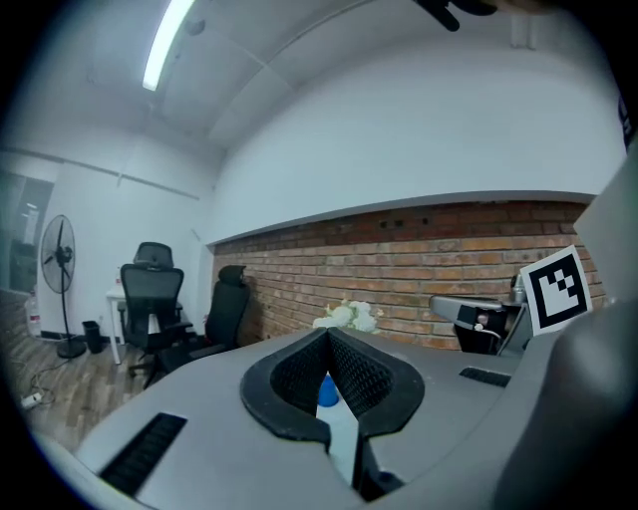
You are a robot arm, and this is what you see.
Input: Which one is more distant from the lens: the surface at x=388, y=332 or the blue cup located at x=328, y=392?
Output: The surface at x=388, y=332 is more distant.
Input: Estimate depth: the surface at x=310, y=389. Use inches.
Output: About 3.2 in.
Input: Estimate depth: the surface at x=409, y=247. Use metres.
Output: I'd estimate 0.623 m.
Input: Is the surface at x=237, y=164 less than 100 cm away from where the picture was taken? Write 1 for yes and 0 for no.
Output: 0
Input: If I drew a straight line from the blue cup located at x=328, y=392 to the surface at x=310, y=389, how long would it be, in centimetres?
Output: Straight line: 38.9 cm.
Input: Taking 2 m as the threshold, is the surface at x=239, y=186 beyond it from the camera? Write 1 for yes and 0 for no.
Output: 0
